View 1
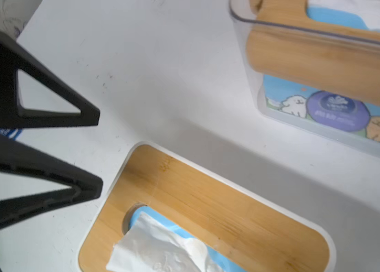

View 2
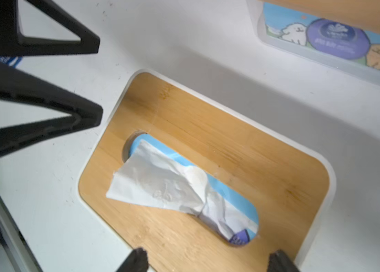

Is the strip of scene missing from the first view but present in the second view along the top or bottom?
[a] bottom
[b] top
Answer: [a]
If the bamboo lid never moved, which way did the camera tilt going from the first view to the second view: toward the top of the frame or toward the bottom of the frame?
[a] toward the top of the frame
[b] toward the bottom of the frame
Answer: [b]
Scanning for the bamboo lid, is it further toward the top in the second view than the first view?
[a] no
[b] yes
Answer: [b]
